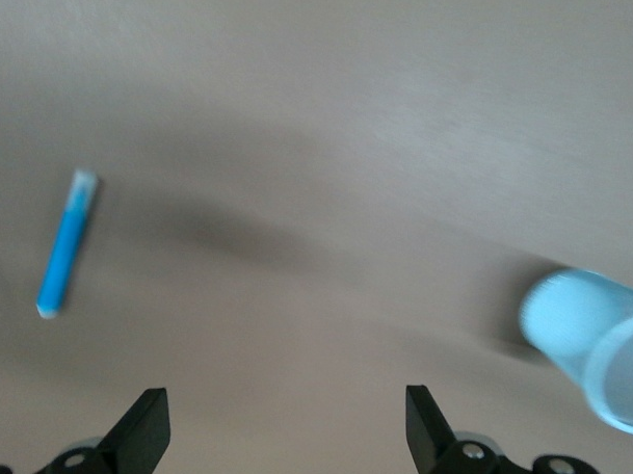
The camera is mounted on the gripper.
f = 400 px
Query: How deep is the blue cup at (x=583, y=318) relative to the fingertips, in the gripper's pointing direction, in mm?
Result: 111 mm
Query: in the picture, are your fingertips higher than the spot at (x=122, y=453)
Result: Yes
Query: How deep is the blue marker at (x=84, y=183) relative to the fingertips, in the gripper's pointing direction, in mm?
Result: 166 mm
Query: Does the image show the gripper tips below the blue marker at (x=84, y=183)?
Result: Yes
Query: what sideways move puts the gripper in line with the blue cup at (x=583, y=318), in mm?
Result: 198 mm right
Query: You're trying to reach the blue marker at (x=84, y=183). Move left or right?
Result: Left
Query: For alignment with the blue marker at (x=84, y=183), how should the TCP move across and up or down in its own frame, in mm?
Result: 170 mm left / 92 mm up
